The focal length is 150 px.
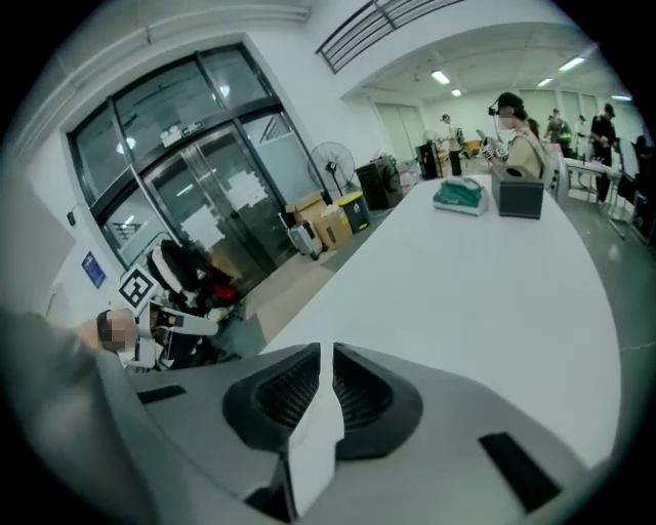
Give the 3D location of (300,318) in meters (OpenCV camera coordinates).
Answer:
(-0.066, 0.120, 0.350)

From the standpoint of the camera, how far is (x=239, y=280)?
7.659 ft

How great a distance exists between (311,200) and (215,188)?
1477 mm

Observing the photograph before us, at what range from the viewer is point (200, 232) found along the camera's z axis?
6.074 feet

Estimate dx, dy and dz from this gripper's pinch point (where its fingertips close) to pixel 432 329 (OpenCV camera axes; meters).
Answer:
(0.163, 0.041, 0.093)

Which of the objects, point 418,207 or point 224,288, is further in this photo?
point 224,288

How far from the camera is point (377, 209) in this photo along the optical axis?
2.793m

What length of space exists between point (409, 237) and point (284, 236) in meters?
2.512

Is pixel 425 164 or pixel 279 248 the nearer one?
pixel 279 248

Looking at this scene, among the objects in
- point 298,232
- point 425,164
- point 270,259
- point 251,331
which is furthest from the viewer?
point 425,164

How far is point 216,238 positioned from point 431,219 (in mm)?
2585

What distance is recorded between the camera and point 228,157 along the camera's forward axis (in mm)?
1825

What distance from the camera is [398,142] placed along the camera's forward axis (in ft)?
12.368

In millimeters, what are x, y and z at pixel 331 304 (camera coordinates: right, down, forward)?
(6, 83, 345)

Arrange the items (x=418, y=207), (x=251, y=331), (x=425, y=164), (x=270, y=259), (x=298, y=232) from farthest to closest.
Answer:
(x=425, y=164) → (x=270, y=259) → (x=298, y=232) → (x=251, y=331) → (x=418, y=207)

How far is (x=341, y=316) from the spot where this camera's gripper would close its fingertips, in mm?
206

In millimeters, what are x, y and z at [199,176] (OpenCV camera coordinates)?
(-1884, -1317, 1658)

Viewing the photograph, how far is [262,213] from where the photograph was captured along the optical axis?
2.359m

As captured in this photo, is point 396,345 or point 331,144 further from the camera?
point 331,144

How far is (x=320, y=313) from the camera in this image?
1.106 ft

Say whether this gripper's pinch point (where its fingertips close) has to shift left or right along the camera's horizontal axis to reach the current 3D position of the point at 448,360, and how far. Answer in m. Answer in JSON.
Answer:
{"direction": "right", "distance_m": 0.165}

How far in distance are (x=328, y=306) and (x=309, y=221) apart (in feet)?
6.138

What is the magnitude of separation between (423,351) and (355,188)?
308.3 centimetres

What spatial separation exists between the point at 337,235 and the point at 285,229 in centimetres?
85.2

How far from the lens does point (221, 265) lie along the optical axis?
212.8 cm

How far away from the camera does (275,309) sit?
177.6 cm

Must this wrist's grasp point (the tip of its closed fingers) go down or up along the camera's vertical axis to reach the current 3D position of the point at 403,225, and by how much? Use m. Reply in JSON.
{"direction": "up", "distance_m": 0.191}
